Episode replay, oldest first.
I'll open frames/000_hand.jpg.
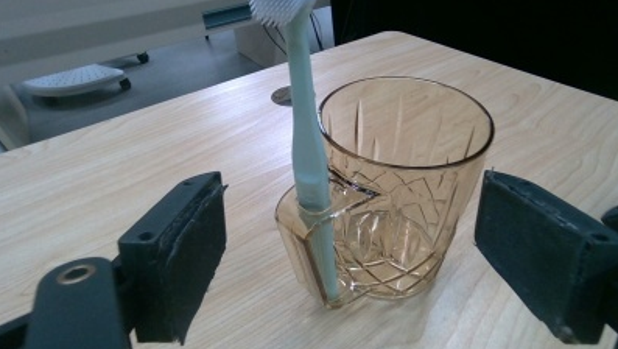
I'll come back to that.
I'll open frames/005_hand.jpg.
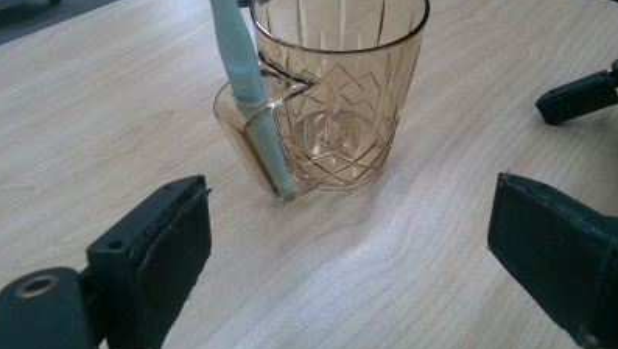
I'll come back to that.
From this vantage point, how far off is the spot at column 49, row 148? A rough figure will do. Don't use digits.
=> Twenty-three centimetres.
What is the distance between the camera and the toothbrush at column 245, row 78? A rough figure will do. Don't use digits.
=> Twelve centimetres.
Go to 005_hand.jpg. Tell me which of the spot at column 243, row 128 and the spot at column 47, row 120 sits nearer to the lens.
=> The spot at column 243, row 128.
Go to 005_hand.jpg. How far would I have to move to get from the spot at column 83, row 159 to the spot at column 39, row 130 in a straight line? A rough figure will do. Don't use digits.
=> Five centimetres.
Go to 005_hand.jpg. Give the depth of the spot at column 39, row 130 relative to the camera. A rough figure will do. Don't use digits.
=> Twenty-five centimetres.
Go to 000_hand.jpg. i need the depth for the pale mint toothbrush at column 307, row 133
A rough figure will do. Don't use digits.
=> Eleven centimetres.
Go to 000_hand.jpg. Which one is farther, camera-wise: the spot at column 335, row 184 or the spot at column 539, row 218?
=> The spot at column 335, row 184.
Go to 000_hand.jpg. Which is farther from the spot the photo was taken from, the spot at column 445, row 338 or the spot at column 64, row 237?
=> The spot at column 64, row 237.
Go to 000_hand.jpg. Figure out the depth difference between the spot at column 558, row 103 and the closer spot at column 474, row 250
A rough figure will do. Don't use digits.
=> Thirteen centimetres.
